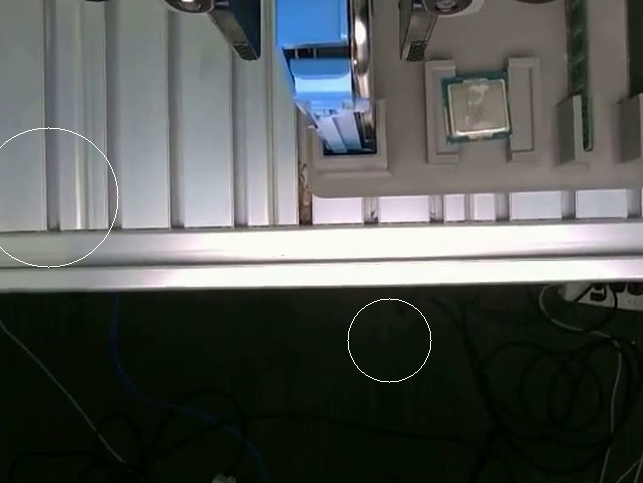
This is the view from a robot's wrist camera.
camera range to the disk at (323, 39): 13.6 cm
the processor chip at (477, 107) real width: 3.7 cm
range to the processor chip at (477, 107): 27.2 cm
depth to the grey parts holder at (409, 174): 28.6 cm
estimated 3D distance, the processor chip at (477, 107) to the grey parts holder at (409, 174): 5.4 cm
